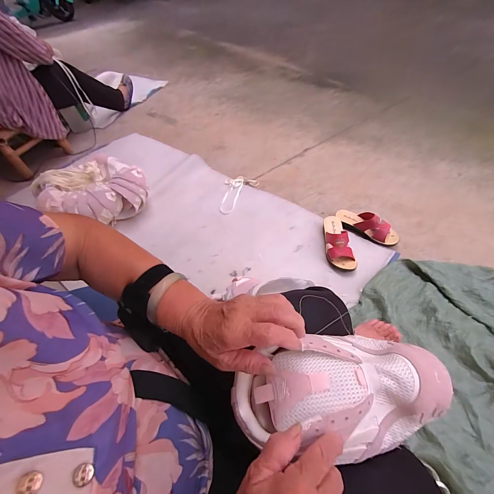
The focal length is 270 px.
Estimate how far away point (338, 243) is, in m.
0.909
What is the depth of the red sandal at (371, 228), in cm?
98.6
